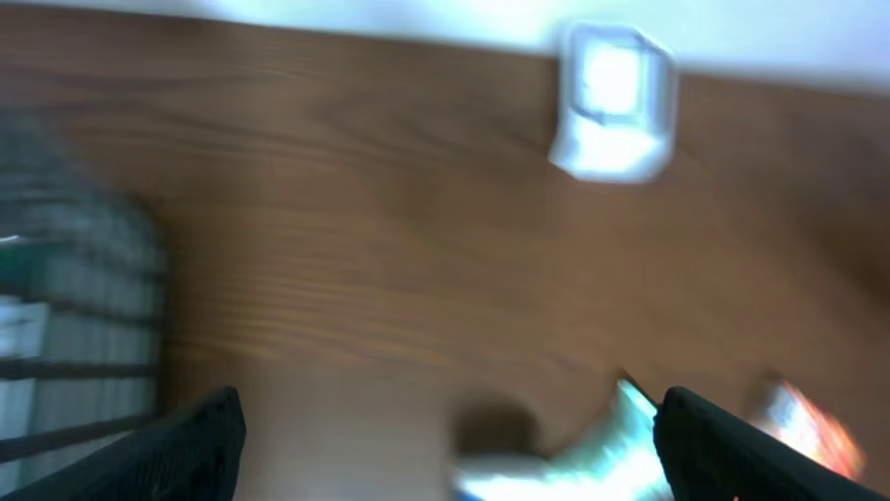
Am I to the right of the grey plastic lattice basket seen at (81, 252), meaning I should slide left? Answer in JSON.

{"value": true}

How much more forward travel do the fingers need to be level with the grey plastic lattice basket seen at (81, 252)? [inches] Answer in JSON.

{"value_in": 10}

